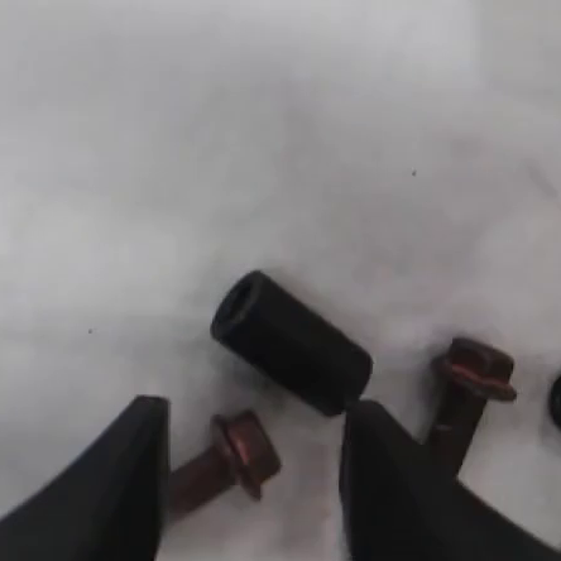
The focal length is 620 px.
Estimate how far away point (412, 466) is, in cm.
9.1
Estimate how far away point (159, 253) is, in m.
0.14
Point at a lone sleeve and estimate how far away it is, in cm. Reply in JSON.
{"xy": [289, 344], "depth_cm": 14.0}
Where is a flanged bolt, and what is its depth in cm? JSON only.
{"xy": [244, 455], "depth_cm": 13.7}
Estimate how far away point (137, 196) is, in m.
0.14
